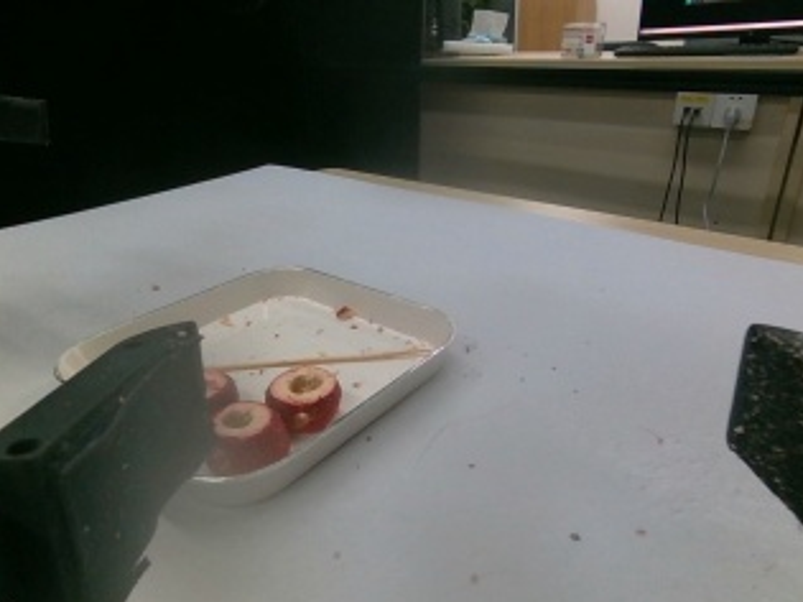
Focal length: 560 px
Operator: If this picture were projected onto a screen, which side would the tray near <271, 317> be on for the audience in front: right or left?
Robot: left
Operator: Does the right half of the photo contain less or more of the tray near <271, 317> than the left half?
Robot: less
